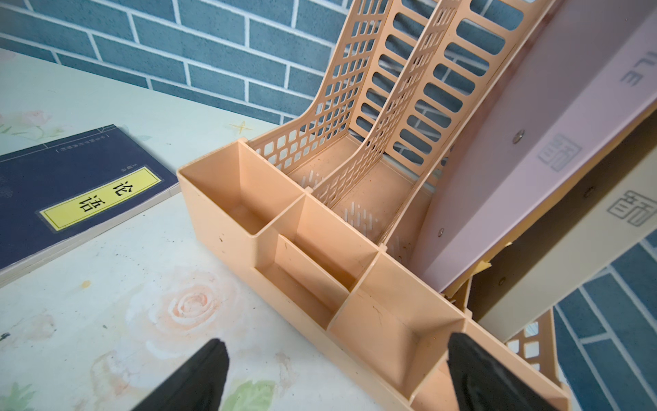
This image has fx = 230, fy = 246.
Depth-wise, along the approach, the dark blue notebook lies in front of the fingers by 15.9cm.
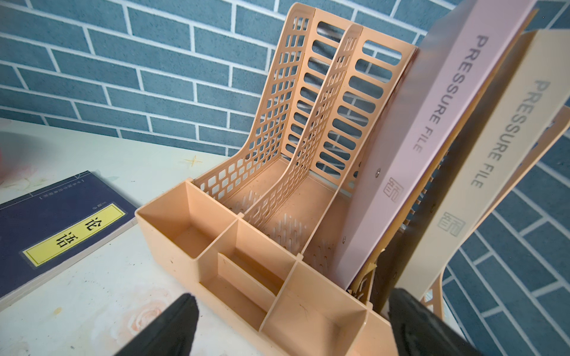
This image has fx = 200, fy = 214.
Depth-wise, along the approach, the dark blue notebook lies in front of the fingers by 14.3cm.
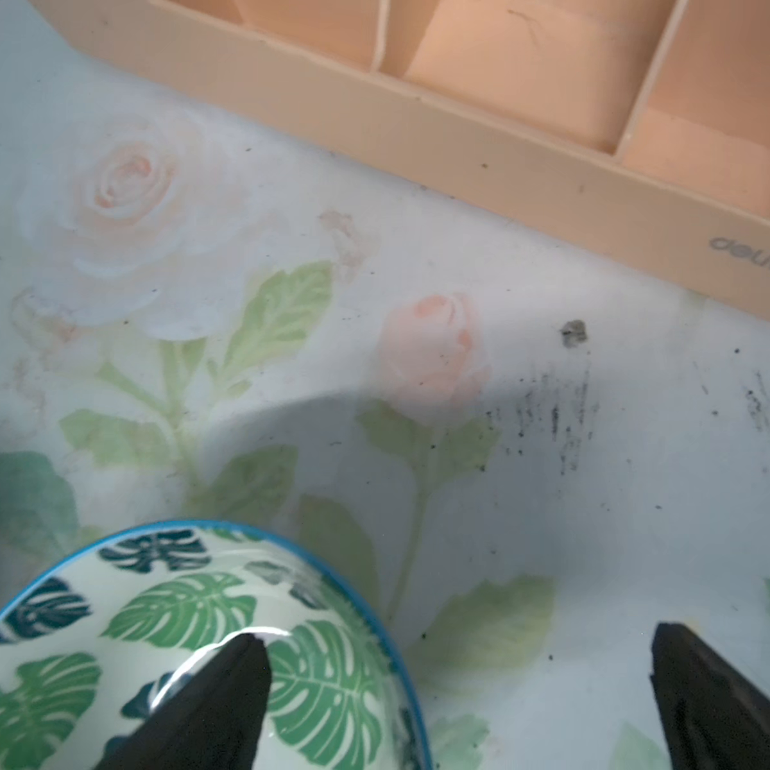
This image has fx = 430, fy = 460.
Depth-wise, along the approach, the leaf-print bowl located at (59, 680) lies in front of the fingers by 0.9cm.
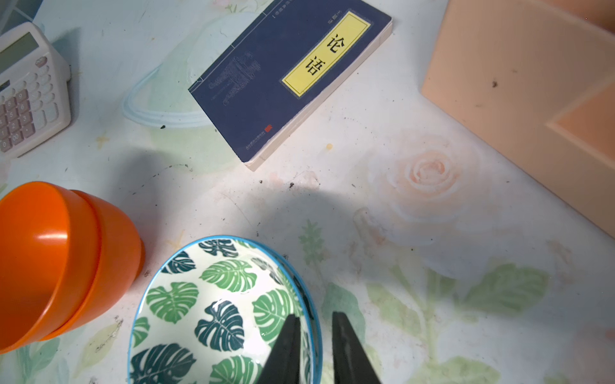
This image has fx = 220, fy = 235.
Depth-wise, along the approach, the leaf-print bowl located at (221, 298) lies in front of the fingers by 5.2cm.
